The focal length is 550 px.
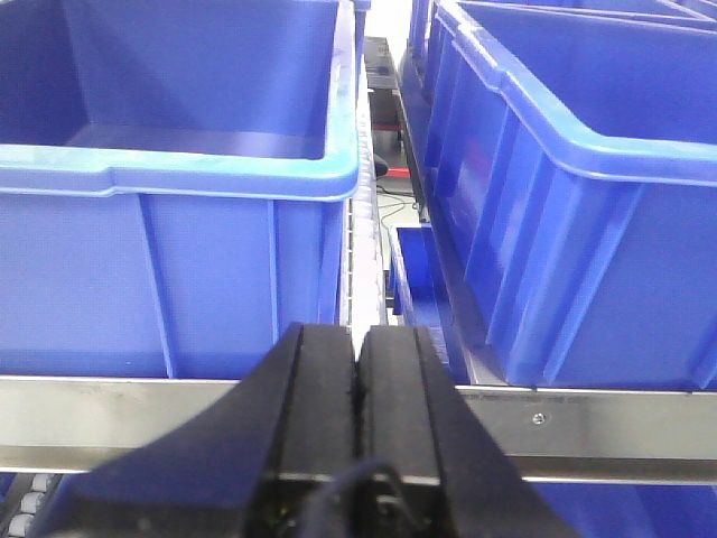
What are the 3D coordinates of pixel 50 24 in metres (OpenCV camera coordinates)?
(-0.320, -0.239, 0.607)

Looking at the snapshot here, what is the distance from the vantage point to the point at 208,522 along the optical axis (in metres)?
0.056

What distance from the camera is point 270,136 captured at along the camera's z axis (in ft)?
2.206

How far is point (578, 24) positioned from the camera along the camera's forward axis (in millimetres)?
555

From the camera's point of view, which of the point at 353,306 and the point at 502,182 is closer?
the point at 502,182

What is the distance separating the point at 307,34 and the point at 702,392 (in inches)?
20.16

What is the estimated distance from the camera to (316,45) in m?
0.640

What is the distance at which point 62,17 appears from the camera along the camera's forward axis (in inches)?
24.67

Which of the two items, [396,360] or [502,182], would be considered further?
[502,182]

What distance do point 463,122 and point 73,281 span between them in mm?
321

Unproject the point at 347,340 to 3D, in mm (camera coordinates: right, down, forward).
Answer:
(1, 19, 108)

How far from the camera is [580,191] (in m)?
0.270

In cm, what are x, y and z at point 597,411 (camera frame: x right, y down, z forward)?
(16.8, 11.2, 37.0)

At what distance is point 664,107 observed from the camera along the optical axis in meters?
0.592

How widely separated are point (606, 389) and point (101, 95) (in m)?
0.623

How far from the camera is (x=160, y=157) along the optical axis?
25.9cm

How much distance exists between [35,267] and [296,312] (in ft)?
0.466

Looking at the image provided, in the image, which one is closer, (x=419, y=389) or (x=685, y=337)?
(x=419, y=389)

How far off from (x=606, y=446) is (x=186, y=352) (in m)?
0.294

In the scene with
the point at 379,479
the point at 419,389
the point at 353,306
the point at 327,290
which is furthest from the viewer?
the point at 353,306

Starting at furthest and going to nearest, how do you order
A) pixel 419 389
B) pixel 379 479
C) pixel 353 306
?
pixel 353 306 > pixel 419 389 > pixel 379 479

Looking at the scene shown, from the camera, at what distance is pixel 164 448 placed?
2.78 inches

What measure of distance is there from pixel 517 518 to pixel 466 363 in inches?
12.84
